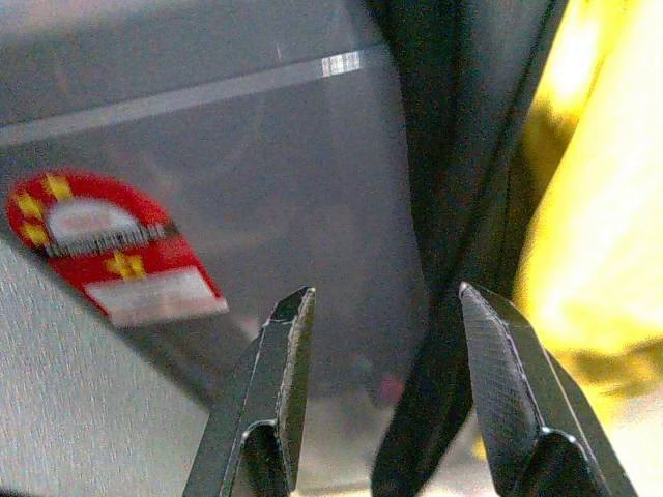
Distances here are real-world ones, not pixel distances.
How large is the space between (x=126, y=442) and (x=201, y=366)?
0.788 feet

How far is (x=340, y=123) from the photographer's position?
0.166m

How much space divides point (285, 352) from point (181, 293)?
0.568 feet

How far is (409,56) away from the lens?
14.0cm

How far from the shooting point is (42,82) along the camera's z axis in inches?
5.70

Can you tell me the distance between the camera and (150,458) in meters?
0.495

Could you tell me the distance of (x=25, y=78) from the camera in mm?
143

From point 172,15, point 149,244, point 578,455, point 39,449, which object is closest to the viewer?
point 578,455

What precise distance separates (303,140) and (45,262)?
0.484ft

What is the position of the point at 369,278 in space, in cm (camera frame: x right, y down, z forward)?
(2.1, 1.8, 24.3)

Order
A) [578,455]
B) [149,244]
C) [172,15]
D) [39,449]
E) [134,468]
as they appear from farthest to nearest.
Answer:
[134,468] > [39,449] > [149,244] > [172,15] > [578,455]

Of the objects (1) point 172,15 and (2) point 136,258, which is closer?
(1) point 172,15

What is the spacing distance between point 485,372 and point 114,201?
0.165 meters

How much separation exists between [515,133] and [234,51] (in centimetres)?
10.3

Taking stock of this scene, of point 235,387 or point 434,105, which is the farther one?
point 434,105

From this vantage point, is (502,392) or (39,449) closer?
(502,392)

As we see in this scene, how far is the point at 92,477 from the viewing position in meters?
0.396

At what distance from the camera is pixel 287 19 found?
137 millimetres

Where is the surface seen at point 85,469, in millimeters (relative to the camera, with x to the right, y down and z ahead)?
(-230, 208, 388)

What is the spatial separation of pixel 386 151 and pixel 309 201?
0.042 meters

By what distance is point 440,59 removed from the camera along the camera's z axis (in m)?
0.138

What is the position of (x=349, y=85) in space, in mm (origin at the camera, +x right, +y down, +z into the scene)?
(6, -59, 154)

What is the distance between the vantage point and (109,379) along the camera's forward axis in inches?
17.93
